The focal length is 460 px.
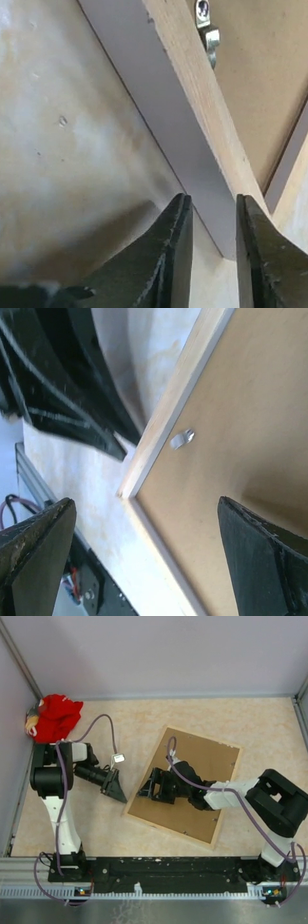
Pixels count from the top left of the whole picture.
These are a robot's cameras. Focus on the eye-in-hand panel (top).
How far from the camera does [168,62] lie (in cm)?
12.2

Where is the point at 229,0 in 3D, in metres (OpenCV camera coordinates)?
(0.029, -0.058, 0.170)

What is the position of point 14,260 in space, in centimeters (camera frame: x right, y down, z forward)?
(-3.2, 2.5, 11.3)

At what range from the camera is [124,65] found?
129 millimetres

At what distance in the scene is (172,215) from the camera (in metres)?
0.126

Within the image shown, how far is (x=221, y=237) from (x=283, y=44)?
97mm

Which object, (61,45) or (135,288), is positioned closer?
(135,288)

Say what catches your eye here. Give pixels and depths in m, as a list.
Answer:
- metal clip (206, 18): 0.158 m

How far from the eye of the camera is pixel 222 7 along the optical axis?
167mm

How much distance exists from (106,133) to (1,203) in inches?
1.41

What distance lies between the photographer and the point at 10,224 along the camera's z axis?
111 millimetres

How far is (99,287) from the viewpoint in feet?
0.260

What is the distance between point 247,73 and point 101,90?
81 mm

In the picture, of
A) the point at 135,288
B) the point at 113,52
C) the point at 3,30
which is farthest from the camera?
the point at 113,52

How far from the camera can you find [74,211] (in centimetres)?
12.6

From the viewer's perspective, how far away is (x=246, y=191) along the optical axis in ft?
0.541

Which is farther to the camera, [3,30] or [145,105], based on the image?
[145,105]

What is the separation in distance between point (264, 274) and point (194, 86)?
0.063m
